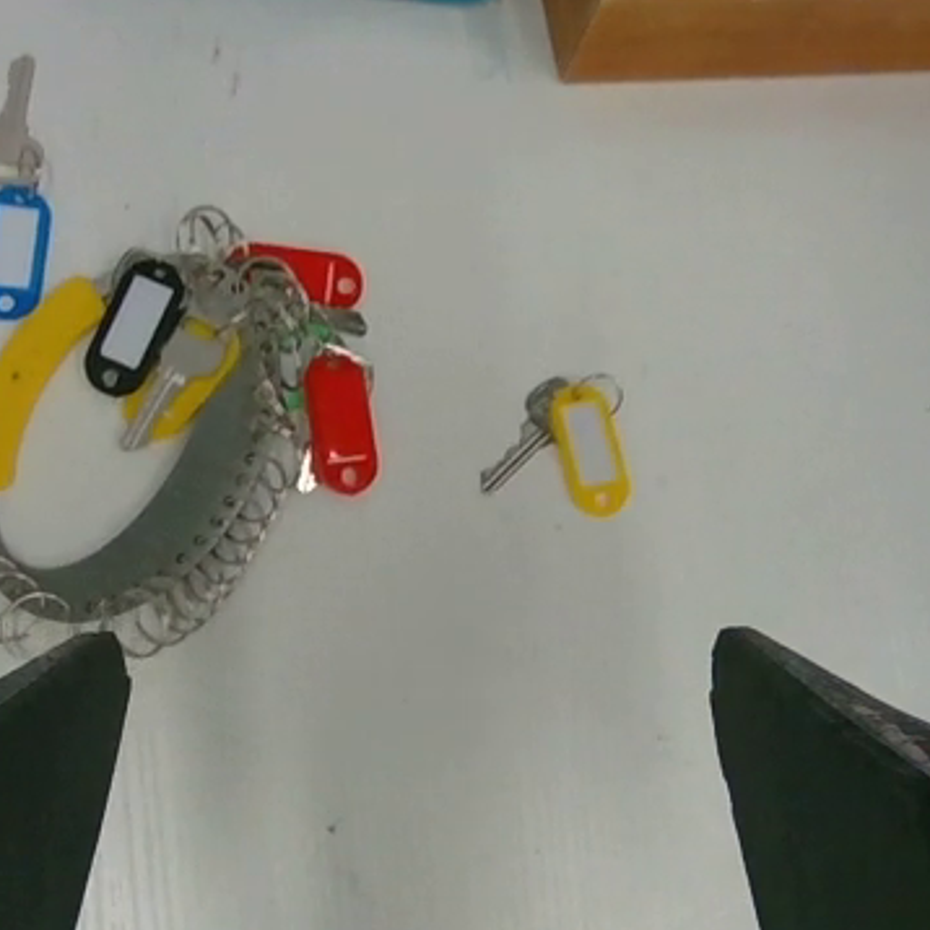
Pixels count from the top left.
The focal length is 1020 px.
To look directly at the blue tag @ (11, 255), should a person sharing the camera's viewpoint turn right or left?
left
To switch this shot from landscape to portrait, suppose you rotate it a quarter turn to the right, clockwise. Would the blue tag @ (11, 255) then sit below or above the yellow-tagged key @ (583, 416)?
above
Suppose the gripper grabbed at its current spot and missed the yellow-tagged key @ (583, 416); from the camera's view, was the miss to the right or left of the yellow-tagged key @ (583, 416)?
left
